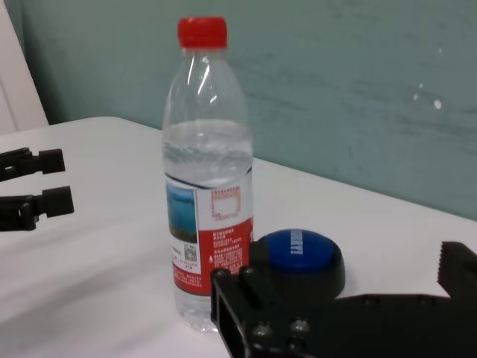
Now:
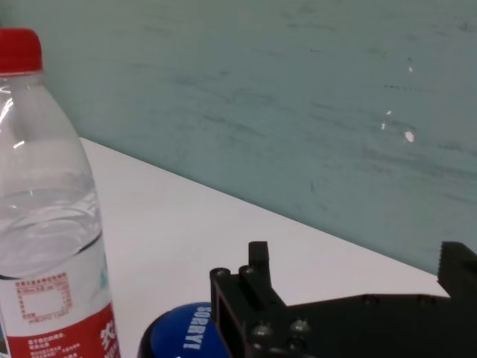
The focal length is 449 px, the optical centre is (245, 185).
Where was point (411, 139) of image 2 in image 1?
[438, 107]
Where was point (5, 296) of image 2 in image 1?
[202, 201]
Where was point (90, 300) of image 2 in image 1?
[248, 208]
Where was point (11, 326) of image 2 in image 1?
[203, 223]
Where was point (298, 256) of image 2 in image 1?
[344, 205]
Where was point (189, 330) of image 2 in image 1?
[291, 243]
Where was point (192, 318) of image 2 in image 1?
[290, 237]
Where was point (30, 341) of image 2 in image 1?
[214, 234]
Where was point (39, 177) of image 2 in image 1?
[227, 120]
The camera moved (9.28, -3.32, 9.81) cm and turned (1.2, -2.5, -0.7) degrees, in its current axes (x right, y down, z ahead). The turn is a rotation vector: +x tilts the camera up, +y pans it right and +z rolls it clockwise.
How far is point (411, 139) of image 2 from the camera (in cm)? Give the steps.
Match in image 1: (438, 107)
Lens distortion: small
With the camera's turn undone = (438, 107) rotated by (-1.2, 2.5, 0.7) degrees = (462, 118)
Parallax in x = 462 - 411 = 51 px
Pixels from centre = 462 - 245 = 217 px
Depth = (focal length × move right - pixels from centre × move ahead) / parallax = (449 × 9.28 - 217 × 9.81) / 51 = (4166.72 - 2128.77) / 51 = 2037.95 / 51 = 40.0 cm
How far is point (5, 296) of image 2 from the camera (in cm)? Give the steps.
Match in image 1: (202, 201)
Lens distortion: small
With the camera's turn undone = (202, 201) rotated by (-1.2, 2.5, 0.7) degrees = (221, 210)
Parallax in x = 221 - 5 = 216 px
Pixels from centre = 221 - 245 = -24 px
Depth = (focal length × move right - pixels from centre × move ahead) / parallax = (449 × 9.28 - (-24) × 9.81) / 216 = (4166.72 - (-235.44)) / 216 = 4402.16 / 216 = 20.4 cm
